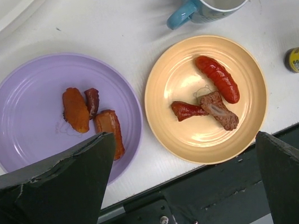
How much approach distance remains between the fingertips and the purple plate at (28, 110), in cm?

About 12.9 centimetres along the axis.

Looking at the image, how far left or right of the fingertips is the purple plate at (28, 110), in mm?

217 millimetres to the left, more or less.

